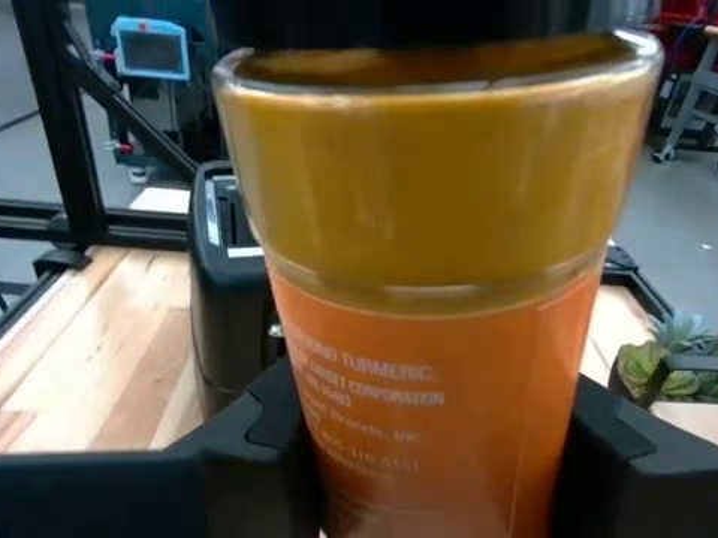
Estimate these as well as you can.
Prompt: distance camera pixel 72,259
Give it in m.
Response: 0.59 m.

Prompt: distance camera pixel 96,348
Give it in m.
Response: 0.48 m.

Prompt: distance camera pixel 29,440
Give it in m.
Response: 0.39 m.

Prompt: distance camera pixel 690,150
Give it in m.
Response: 3.97 m.

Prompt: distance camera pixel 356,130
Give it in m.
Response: 0.04 m.

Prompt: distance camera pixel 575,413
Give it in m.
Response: 0.07 m.

